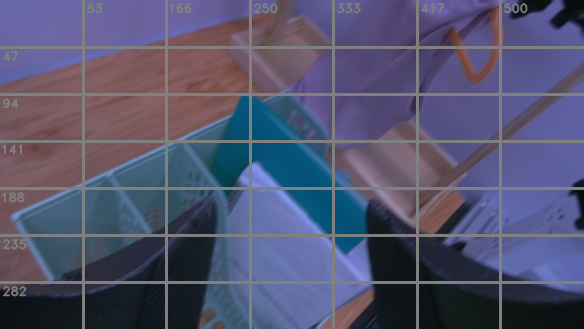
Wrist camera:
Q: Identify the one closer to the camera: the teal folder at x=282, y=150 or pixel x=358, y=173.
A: The teal folder at x=282, y=150
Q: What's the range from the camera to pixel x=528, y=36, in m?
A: 0.678 meters
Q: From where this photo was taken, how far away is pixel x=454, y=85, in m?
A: 0.819 meters
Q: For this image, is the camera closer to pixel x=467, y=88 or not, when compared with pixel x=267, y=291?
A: No
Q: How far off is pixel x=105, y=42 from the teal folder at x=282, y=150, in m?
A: 0.562 meters
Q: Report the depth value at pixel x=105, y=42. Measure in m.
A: 0.762 meters
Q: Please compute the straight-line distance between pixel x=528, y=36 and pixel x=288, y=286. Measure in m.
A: 0.617 meters
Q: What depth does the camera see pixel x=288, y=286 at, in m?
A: 0.479 meters
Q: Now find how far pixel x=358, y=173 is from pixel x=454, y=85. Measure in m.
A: 0.299 meters
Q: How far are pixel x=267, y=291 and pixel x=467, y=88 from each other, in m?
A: 0.600 meters
